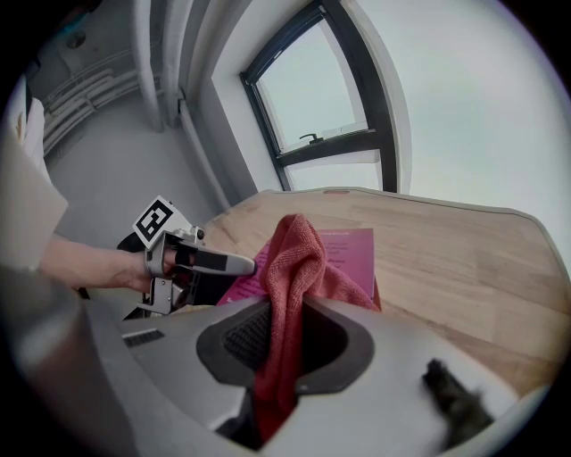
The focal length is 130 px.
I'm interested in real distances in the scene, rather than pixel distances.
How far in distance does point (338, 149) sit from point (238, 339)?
92.4cm

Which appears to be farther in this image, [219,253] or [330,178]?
[330,178]

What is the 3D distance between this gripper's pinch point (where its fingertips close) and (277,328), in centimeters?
3.1

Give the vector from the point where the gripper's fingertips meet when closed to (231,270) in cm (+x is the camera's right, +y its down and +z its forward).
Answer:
(-5.8, -0.1, 4.6)

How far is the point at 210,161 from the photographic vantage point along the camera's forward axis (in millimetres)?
1362

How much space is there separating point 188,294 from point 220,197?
153.5cm

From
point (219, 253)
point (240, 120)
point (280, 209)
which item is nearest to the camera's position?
point (219, 253)

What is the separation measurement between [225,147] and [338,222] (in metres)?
1.349

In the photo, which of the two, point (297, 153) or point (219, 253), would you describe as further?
point (297, 153)

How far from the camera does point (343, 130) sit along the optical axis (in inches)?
26.55

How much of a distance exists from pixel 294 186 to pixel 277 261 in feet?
4.175

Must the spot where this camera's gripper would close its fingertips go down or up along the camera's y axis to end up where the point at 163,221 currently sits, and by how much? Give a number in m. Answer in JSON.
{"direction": "up", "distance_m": 0.061}

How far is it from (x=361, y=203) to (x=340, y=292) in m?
0.335

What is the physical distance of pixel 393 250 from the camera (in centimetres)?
19.1

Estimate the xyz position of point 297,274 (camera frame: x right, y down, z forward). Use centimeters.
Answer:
(0.9, 3.5, 9.7)

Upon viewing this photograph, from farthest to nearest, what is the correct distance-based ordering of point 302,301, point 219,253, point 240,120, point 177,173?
point 177,173 > point 240,120 > point 219,253 > point 302,301

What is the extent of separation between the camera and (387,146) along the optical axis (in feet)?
1.572

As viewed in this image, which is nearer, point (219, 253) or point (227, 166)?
point (219, 253)

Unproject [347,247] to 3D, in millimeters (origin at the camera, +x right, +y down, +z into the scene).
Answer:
(76, 25, 153)

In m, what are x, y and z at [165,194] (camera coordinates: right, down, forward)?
(-1.566, -0.437, 1.392)

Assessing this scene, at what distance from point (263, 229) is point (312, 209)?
0.174 metres

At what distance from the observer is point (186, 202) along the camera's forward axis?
1580mm

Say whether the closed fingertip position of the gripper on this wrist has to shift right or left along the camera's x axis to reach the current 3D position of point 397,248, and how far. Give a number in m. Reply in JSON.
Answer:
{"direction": "right", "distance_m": 0.200}

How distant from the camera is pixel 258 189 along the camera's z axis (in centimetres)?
113.8

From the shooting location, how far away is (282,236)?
0.359 feet

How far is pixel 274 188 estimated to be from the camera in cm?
123.3

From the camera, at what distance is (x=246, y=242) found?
0.400 m
